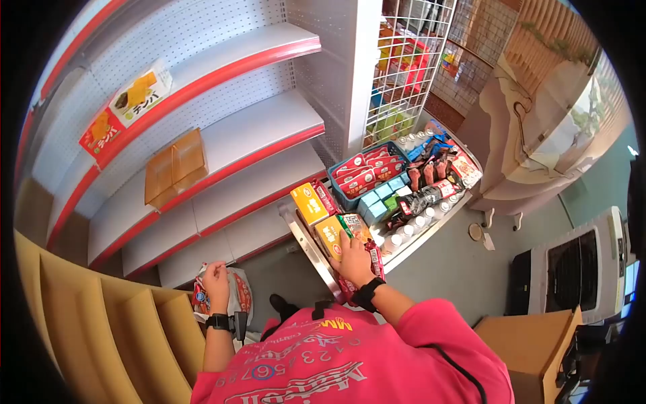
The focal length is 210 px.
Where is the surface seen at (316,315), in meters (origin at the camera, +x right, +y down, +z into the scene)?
(-0.027, 0.228, 0.392)

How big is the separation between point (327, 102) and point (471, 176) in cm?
67.3

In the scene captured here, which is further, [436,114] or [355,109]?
[436,114]

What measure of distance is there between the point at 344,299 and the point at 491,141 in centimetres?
160.3

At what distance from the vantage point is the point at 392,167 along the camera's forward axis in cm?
71.3

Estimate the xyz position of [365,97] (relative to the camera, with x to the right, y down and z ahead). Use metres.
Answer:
(0.106, -0.324, 0.544)

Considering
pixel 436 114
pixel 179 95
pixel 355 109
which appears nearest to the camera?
pixel 179 95

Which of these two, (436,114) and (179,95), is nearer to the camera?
(179,95)

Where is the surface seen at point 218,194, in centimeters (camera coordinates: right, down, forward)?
(-56.4, -6.6, 93.9)

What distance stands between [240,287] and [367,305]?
37.80 inches

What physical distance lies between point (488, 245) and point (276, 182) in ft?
5.446

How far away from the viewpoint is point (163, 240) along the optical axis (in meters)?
0.816

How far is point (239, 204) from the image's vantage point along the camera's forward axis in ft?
3.381

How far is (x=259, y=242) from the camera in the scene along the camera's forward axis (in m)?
1.200

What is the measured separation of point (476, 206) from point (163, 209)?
73.98 inches

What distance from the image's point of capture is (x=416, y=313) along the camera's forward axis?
0.324 meters

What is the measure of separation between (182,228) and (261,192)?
0.480 m

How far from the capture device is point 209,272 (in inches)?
15.55

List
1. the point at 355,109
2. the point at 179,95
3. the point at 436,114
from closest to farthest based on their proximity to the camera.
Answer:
the point at 179,95, the point at 355,109, the point at 436,114

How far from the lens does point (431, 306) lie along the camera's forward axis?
318mm

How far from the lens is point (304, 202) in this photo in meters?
0.596

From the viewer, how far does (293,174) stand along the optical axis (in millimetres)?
1083
